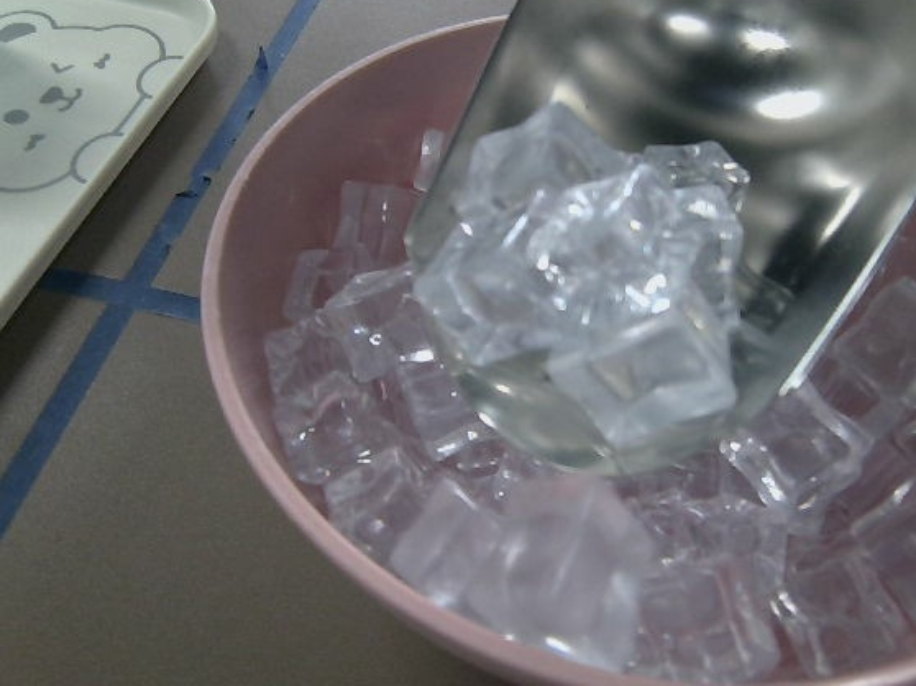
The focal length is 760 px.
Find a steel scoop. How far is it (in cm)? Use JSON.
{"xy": [701, 50], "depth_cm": 20.0}
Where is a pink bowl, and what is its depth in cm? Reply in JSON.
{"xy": [358, 127], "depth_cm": 22.7}
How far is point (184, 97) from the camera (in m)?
0.327
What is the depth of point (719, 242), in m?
0.168
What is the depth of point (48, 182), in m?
0.292
